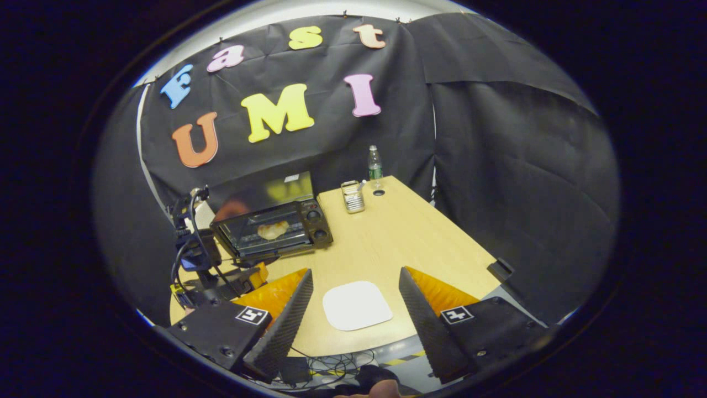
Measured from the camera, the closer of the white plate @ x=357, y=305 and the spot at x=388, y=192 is the white plate @ x=357, y=305.
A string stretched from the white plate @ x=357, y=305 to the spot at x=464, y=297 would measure 12 inches.
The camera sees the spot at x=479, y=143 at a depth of 29 inches.
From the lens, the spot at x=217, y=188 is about 29 inches away.
